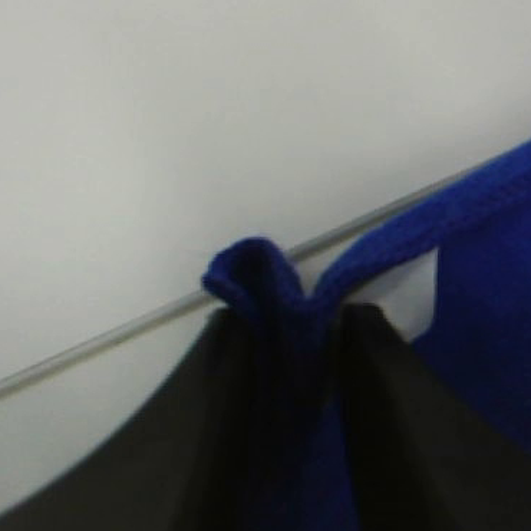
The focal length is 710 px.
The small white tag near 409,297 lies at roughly 148 millimeters from the camera.
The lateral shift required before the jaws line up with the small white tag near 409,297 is 25 millimeters to the right.
